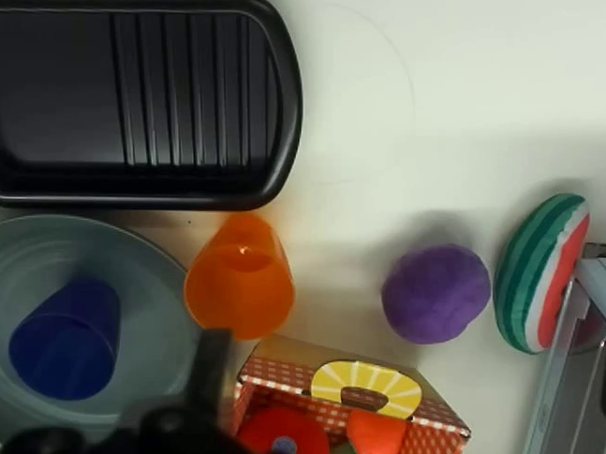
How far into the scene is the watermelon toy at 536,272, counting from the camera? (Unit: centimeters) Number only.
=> 50.5
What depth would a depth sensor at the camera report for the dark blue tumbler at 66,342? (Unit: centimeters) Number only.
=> 48.0
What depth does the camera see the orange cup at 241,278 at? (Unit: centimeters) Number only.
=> 54.6
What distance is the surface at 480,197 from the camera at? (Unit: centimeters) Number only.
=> 53.4
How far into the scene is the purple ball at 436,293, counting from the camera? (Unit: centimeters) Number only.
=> 49.9
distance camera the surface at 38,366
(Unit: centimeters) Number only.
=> 48.0
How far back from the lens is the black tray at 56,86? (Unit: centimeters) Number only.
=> 49.8
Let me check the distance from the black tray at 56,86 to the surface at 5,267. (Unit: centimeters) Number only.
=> 15.7
